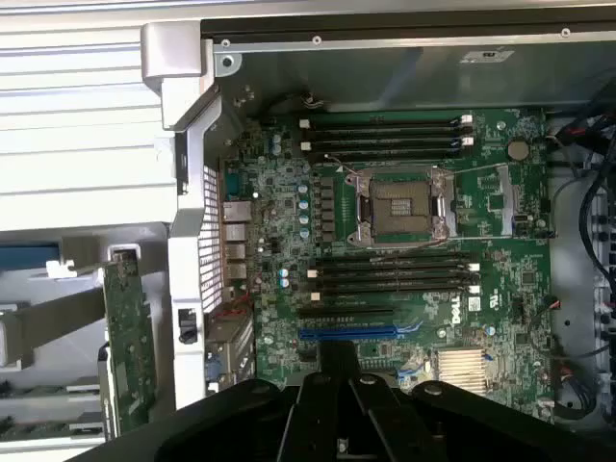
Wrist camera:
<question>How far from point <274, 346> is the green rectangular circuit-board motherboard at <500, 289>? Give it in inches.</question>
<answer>roughly 8.7 in</answer>
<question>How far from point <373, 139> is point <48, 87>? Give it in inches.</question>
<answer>roughly 13.1 in</answer>
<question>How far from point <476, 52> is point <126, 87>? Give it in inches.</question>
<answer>roughly 12.8 in</answer>
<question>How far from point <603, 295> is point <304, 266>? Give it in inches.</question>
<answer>roughly 11.2 in</answer>
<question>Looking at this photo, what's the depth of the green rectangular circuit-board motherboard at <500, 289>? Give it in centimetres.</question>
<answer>roughly 35.8 cm</answer>
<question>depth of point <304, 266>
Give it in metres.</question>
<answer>roughly 0.358 m</answer>
